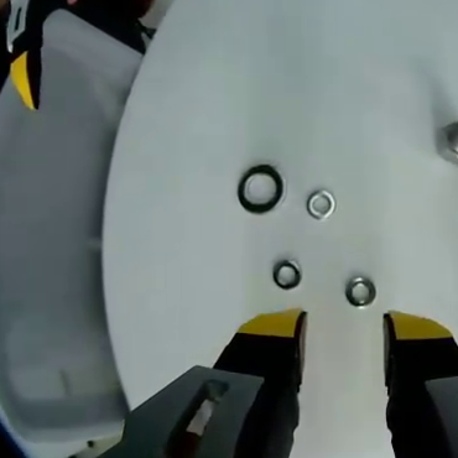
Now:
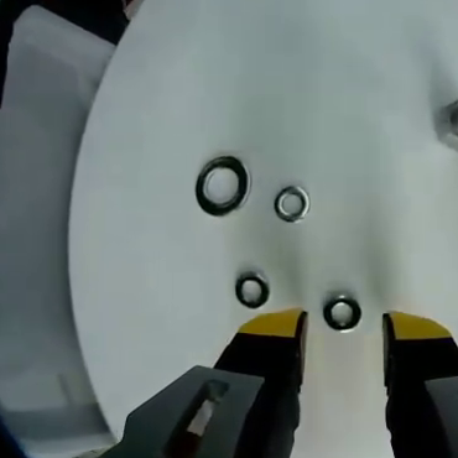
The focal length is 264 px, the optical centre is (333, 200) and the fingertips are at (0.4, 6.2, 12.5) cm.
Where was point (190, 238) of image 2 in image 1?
[230, 234]
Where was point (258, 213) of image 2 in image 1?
[292, 211]
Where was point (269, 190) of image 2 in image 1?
[301, 192]
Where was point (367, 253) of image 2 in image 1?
[379, 248]
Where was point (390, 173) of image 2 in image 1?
[398, 182]
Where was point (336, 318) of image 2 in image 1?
[355, 296]
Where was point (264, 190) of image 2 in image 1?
[297, 192]
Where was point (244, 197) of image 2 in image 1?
[281, 198]
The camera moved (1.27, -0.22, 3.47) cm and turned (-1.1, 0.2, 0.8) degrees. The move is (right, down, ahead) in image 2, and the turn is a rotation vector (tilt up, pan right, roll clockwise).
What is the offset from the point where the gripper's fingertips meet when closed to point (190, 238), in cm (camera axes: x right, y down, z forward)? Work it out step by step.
Same point in image 1: (230, 234)
Lens distortion: too large to triangulate
Depth ~ 13.3 cm
Right of the camera ~ -8.2 cm
Down from the camera ~ 2.2 cm
From the fingertips = (right, down, depth) - fingertips = (-8.2, 2.2, 13.3) - (0.4, 6.2, 12.5) = (-8.6, -4.0, 0.8) cm
Between the fingers? no
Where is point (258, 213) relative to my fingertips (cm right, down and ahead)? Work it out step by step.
Same point in image 1: (292, 211)
Lens distortion: small
Corrected for the turn = (292, 211) rotated by (1.1, -0.2, -0.8) degrees = (291, 207)
Parallax in x = 291 - 258 = 33 px
Pixels from centre = 291 - 333 = -42 px
Depth = (focal length * move right - pixels from centre * move ahead) / parallax = (264 * 1.27 - (-42) * 3.47) / 33 = (335.28 - (-145.74)) / 33 = 481.02 / 33 = 14.6 cm
Right of the camera ~ -4.3 cm
Down from the camera ~ 0.8 cm
From the fingertips = (right, down, depth) - fingertips = (-4.3, 0.8, 14.6) - (0.4, 6.2, 12.5) = (-4.7, -5.4, 2.1) cm
Between the fingers? no
